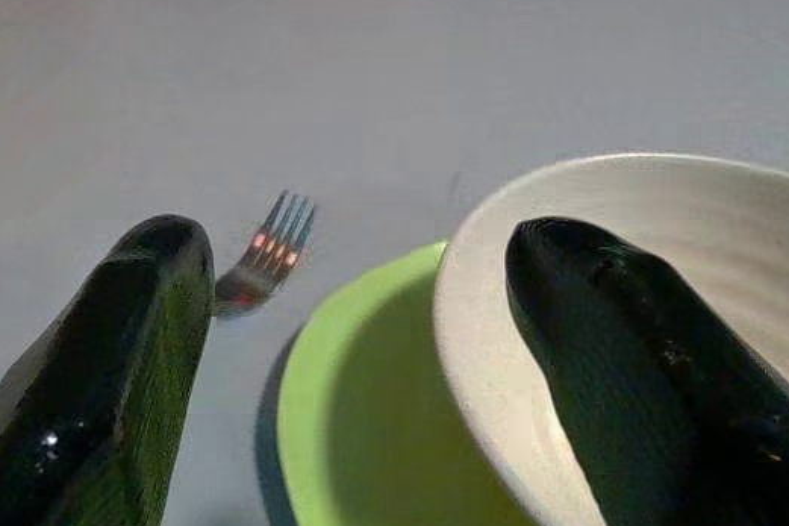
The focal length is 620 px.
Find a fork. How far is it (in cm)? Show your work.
Location: (268, 252)
Endpoints: (249, 245), (288, 274)
Span in pixels = √((288 - 249)² + (274 - 245)²) = 49 px
Physical span ≈ 2.2 cm
Depth = focal length · physical span / span in pixels = 620 · 2.2 / 49 = 27.8 cm
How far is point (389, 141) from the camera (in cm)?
33.6
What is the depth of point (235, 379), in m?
0.224
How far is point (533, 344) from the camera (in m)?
0.097
